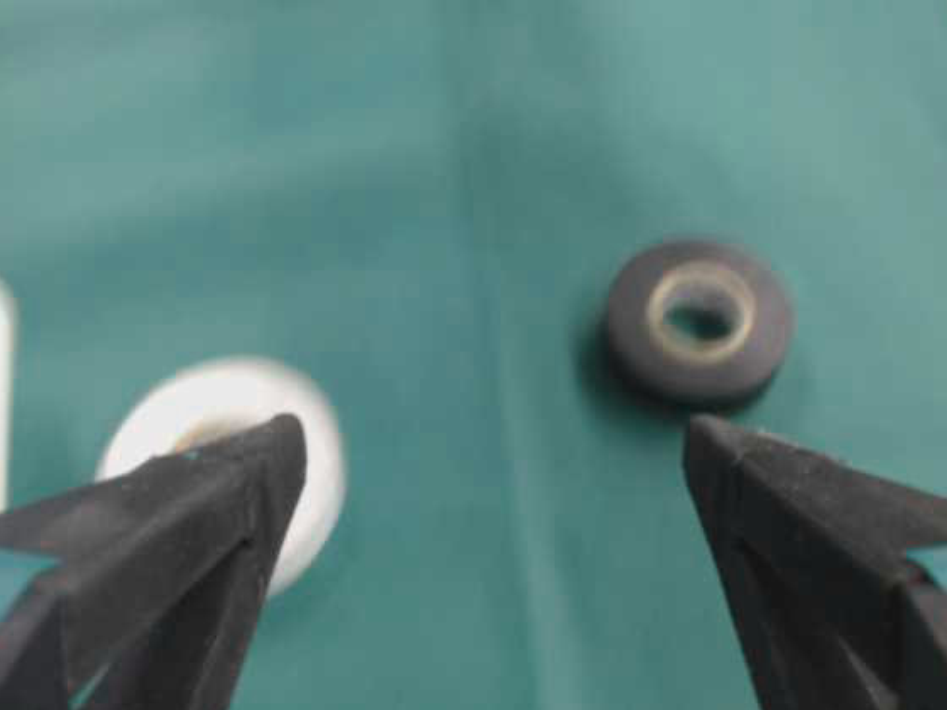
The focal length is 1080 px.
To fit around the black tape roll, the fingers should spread 2.6 inches.
